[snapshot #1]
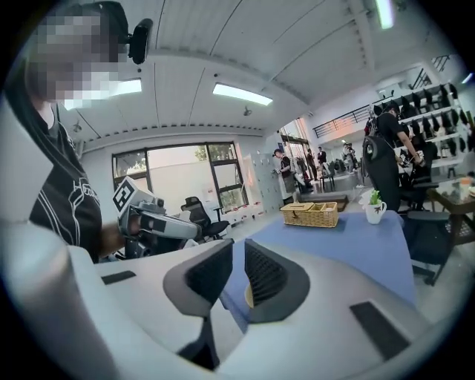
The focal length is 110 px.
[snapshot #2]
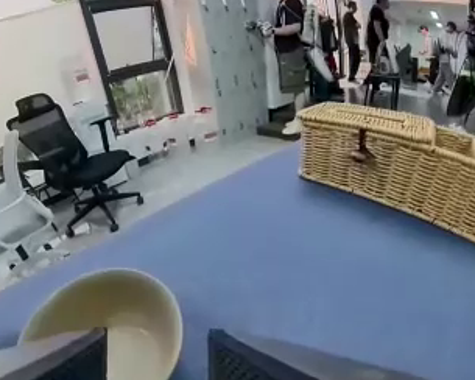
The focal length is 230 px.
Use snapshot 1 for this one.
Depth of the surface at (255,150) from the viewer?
3.82 metres
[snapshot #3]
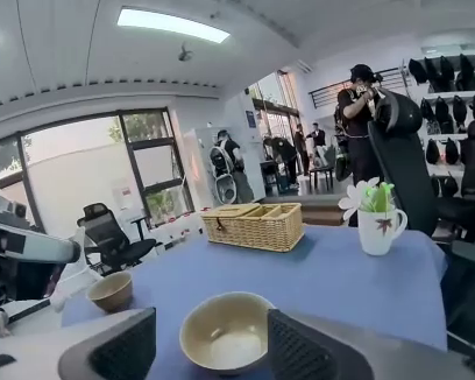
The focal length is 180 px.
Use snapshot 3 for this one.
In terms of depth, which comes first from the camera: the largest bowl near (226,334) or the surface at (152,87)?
the largest bowl near (226,334)
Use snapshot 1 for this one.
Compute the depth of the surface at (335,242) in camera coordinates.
0.33 metres
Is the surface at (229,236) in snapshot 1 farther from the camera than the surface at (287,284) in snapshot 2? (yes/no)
yes
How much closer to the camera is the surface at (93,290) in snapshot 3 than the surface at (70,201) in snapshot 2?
1.70 metres
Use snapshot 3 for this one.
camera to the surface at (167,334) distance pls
0.20 metres
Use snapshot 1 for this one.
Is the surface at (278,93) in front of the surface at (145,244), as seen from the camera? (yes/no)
no
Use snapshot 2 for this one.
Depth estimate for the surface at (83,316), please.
0.15 metres
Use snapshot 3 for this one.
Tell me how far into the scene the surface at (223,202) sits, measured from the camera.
3.15 metres
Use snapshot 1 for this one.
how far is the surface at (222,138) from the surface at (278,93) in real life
2.07 metres
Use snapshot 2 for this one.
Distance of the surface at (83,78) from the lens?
1.73 metres
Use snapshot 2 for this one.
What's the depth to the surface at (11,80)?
1.57 metres
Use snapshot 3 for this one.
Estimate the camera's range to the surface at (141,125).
3.01 metres
